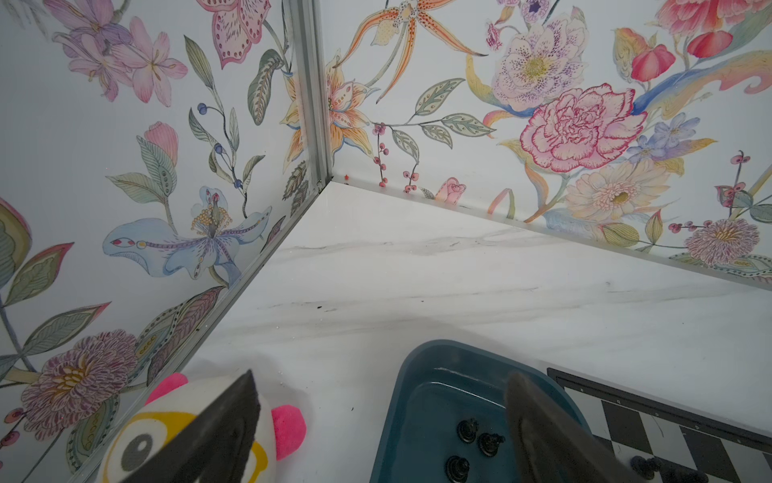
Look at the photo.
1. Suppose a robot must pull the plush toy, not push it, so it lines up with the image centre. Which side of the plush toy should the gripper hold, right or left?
right
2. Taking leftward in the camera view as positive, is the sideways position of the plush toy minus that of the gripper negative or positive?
positive
